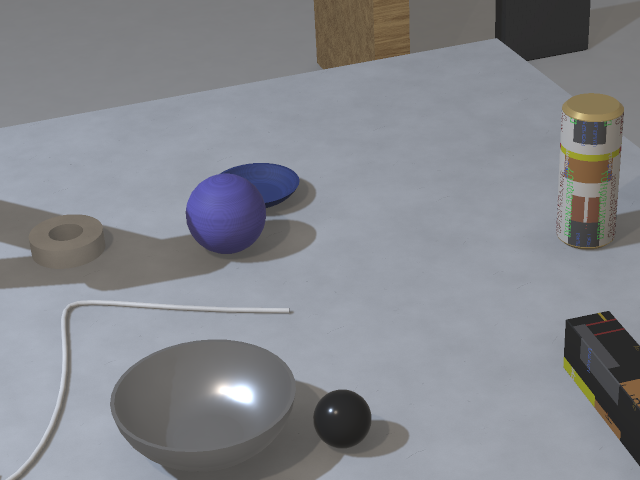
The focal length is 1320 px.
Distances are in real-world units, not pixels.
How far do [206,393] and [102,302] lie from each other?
0.179m

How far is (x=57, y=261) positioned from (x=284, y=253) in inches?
8.17

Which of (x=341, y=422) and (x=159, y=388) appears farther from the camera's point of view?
(x=159, y=388)

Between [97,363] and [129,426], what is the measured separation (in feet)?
0.406

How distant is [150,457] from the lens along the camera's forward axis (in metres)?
0.925

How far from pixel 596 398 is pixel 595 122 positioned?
0.855 feet

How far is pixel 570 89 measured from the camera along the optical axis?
3.138m

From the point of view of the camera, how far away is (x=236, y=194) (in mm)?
1178

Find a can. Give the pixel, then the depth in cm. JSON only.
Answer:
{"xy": [589, 170], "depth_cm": 114.9}

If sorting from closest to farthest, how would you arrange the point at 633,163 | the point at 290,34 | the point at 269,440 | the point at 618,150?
the point at 269,440, the point at 618,150, the point at 633,163, the point at 290,34

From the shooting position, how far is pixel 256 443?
0.919m

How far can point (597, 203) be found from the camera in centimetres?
116.6

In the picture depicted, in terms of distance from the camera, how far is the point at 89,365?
3.529 ft

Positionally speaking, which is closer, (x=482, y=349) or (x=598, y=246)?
(x=482, y=349)

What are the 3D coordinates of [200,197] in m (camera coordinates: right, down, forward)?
(-0.107, -0.038, 1.182)

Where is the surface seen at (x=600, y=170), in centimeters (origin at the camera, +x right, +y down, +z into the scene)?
(24.4, -6.0, 114.9)

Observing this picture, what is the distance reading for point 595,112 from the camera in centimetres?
113.0

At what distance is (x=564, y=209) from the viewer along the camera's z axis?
118.3 cm
